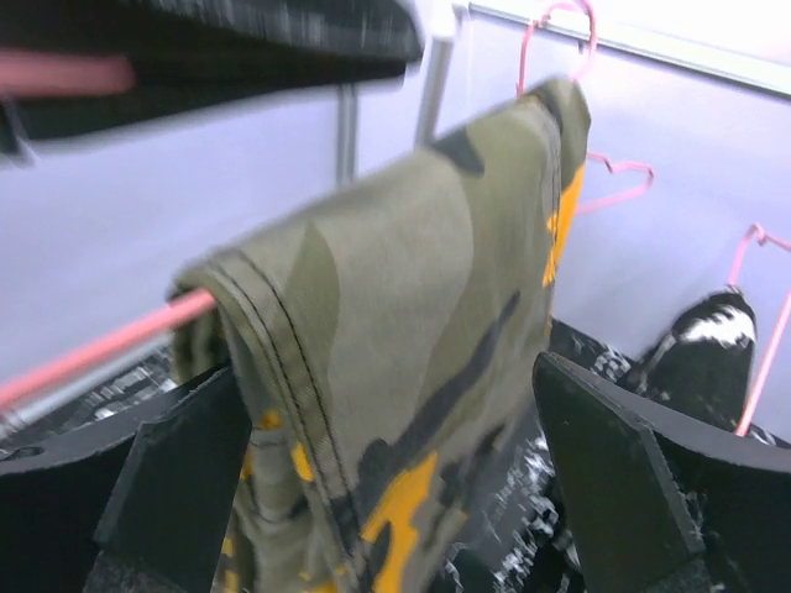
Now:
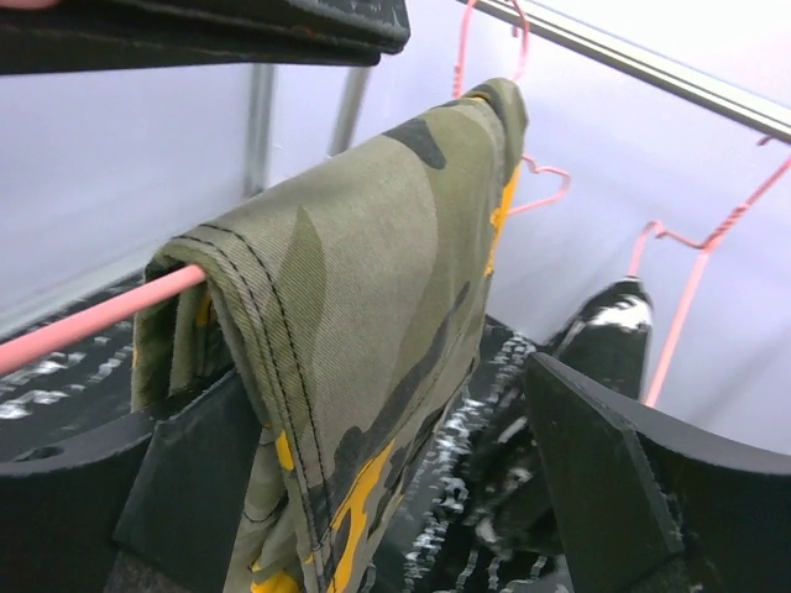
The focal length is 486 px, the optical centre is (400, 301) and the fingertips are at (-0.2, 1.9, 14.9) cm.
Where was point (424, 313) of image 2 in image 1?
[460, 323]
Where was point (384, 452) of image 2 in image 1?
[426, 466]
